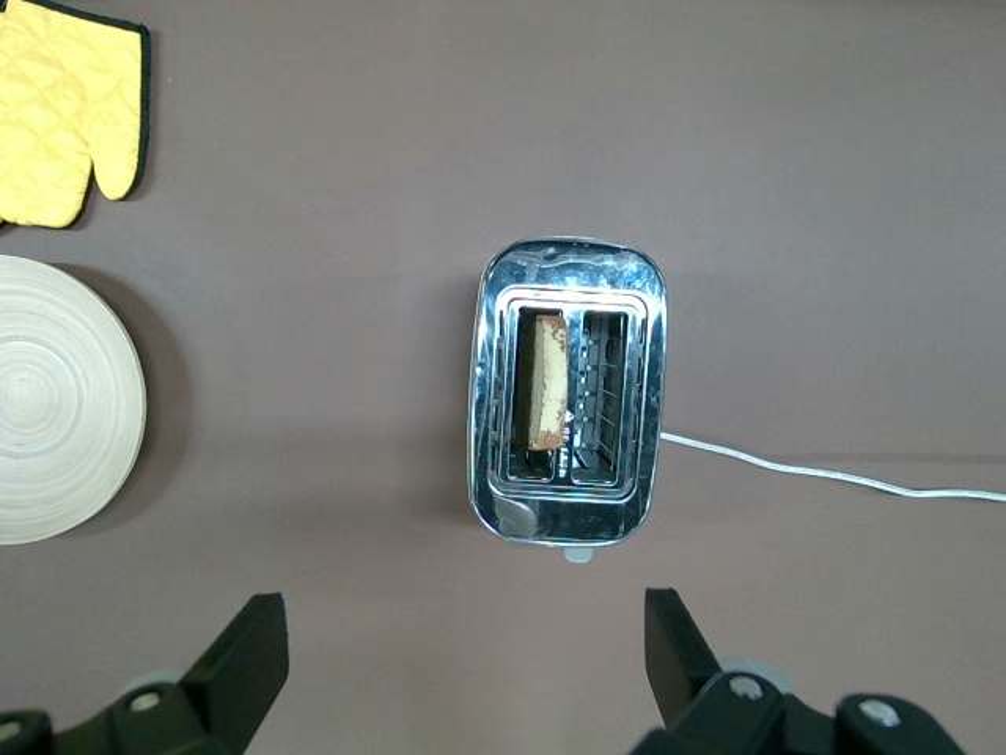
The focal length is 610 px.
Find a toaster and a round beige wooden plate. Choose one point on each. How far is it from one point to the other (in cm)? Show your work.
Toaster: at (571, 318), depth ~ 48.3 cm
Round beige wooden plate: at (71, 376), depth ~ 64.2 cm
Offset in the image plane ~ 51.7 cm
Depth offset = 64.2 - 48.3 = 15.9 cm
Straight-line distance = sqrt(offset in the image plane**2 + depth offset**2) = sqrt(51.7**2 + 15.9**2) = 54.1 cm
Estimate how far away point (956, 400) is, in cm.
66.5
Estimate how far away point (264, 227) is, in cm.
65.4
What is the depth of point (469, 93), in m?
0.65
